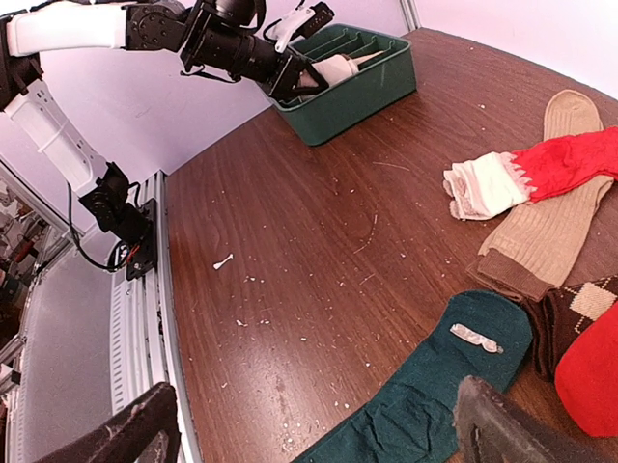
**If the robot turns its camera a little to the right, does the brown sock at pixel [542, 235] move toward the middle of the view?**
Yes

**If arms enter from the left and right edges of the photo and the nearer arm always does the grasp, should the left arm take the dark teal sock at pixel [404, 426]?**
No

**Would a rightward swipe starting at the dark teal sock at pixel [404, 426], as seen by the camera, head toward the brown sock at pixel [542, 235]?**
Yes

